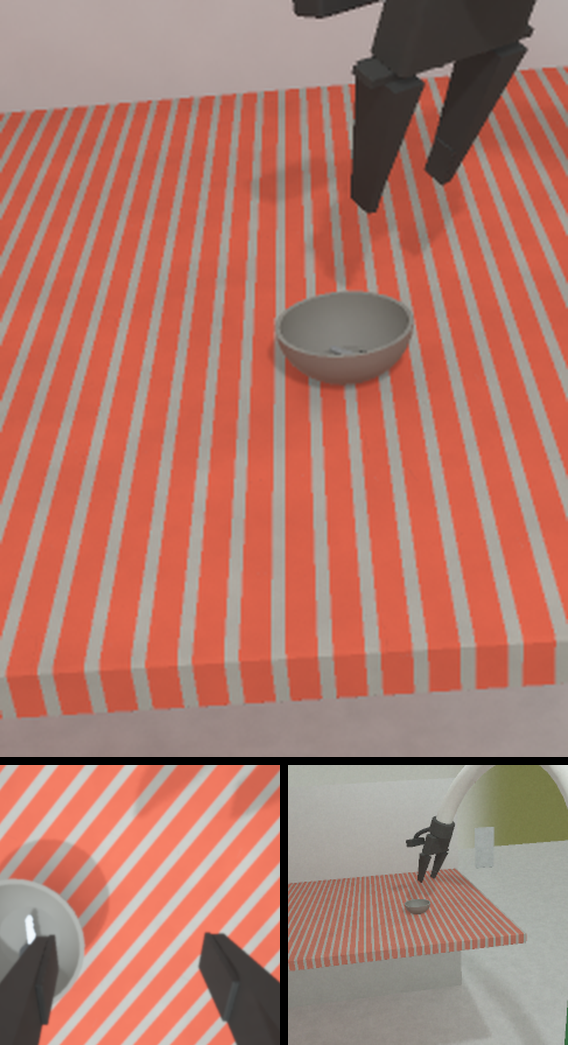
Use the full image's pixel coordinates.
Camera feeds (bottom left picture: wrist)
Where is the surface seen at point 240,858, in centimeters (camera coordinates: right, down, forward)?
(7.1, -3.4, 20.8)

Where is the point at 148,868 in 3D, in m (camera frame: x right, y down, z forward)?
(0.005, -0.026, 0.202)

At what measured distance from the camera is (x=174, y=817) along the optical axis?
200mm

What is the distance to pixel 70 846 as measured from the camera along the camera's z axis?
19.4 cm

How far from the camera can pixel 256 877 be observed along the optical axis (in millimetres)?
211

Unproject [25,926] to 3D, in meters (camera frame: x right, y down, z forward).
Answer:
(-0.082, 0.016, 0.193)

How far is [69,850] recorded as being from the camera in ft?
0.637

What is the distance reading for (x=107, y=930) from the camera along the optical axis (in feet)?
0.668

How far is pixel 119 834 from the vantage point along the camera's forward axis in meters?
0.197

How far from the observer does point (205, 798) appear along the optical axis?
0.201 meters

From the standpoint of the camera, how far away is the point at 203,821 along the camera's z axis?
0.664ft

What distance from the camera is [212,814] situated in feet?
0.664
